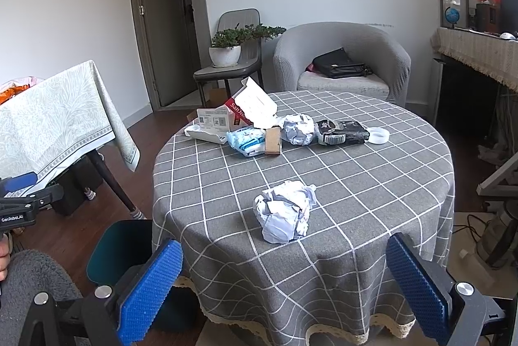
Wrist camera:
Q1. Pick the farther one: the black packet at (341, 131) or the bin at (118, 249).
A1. bin

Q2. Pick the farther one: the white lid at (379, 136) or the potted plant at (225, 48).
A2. potted plant

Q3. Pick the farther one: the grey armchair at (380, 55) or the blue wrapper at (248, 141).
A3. grey armchair

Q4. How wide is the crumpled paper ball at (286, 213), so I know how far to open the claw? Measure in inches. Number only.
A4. 2.4

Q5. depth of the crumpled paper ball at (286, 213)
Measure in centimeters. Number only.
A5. 21.8

